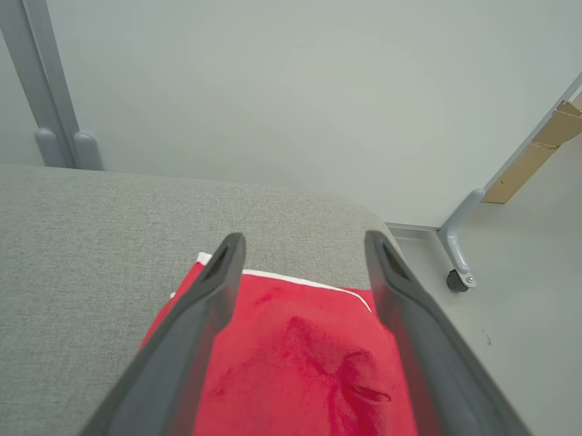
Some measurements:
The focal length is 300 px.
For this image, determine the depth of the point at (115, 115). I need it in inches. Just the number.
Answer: 22.1
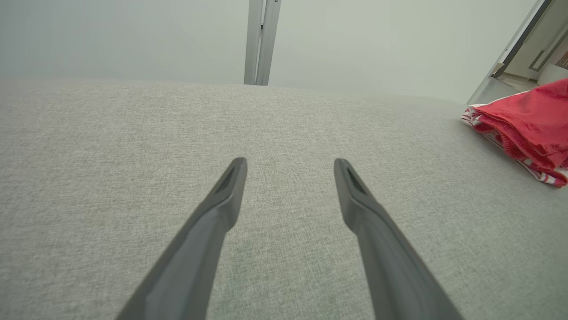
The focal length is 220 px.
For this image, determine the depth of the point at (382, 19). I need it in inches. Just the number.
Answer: 24.9
